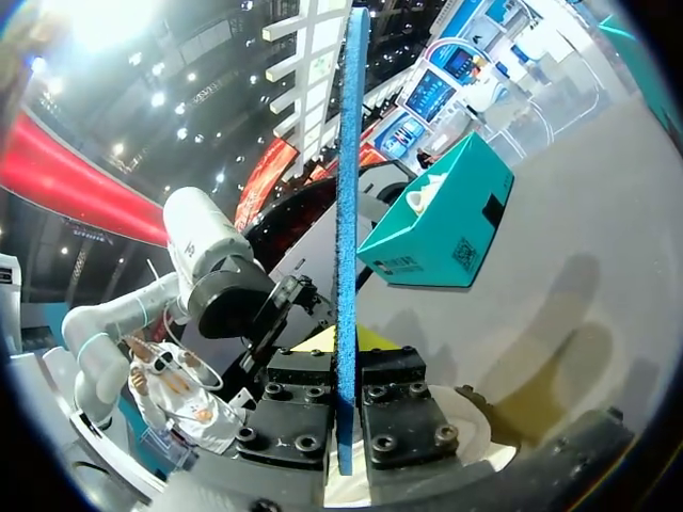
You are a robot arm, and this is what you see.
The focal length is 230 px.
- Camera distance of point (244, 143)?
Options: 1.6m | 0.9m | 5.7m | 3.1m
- 5.7m
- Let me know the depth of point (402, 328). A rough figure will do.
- 0.4m
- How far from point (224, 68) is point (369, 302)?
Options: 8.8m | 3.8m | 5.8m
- 5.8m
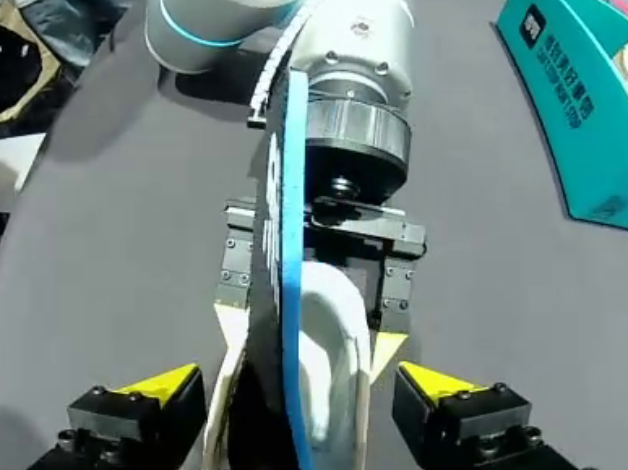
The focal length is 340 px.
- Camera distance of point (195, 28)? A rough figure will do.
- 0.2m
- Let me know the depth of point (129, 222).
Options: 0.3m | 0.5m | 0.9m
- 0.3m
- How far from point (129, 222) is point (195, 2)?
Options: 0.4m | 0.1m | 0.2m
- 0.2m
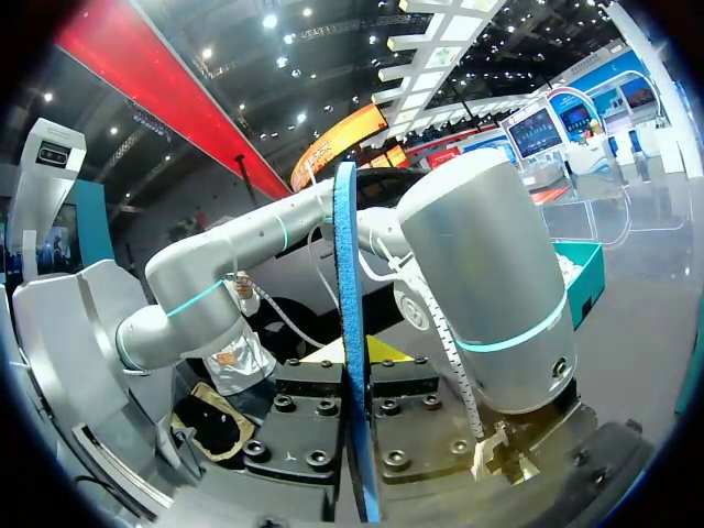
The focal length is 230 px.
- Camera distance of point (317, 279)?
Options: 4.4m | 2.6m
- 2.6m
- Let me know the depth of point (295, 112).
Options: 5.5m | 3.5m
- 5.5m
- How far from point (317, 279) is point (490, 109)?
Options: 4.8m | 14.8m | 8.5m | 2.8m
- 8.5m
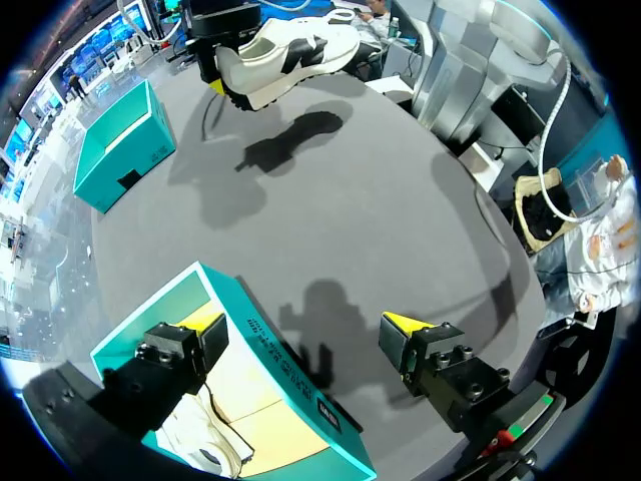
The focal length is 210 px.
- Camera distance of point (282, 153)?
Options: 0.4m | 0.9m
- 0.4m
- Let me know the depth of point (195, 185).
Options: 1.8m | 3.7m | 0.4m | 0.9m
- 0.4m
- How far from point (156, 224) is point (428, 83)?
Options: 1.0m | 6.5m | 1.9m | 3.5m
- 1.0m
